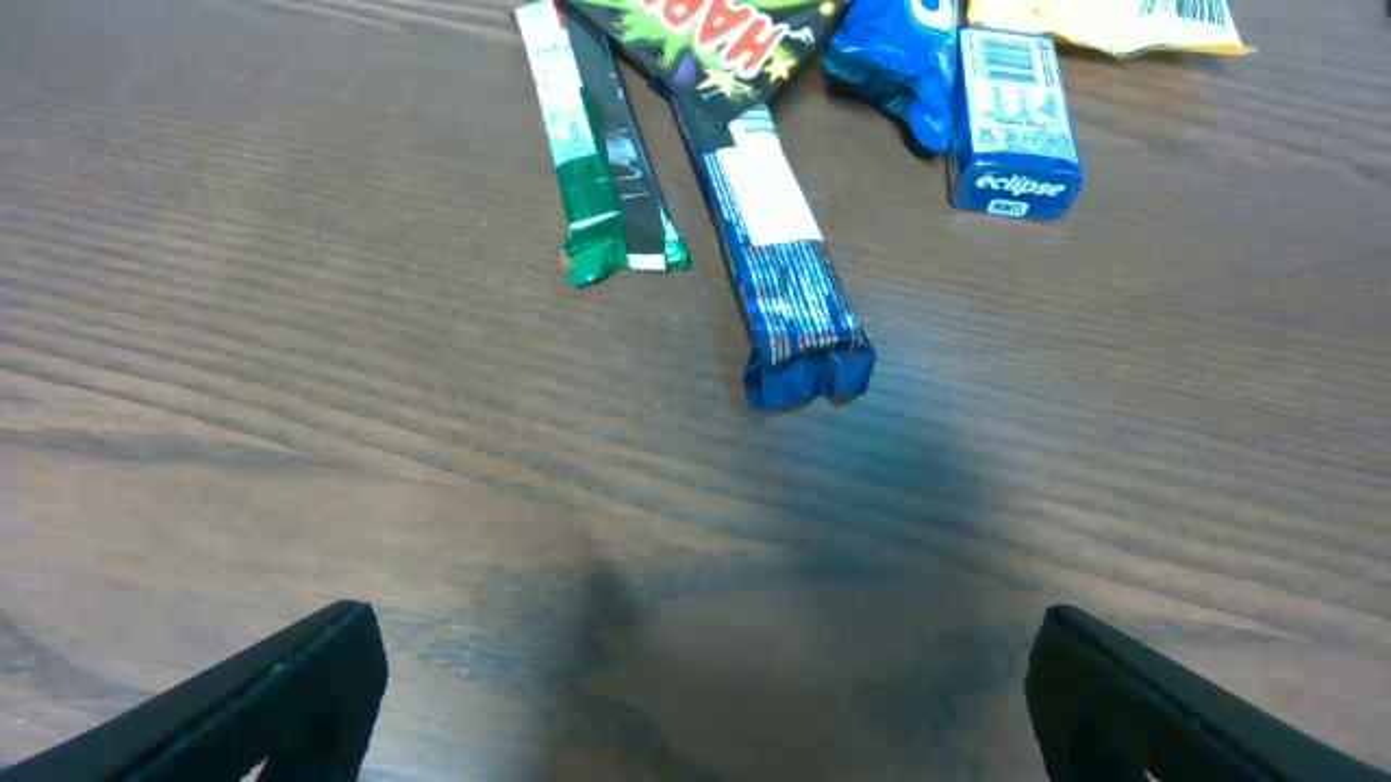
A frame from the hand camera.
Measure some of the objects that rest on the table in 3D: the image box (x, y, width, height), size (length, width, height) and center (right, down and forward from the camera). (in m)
- blue snack bar: [672, 100, 204, 311], [0.105, 0.035, 0.021], [0.021, -0.044, 0.220] m

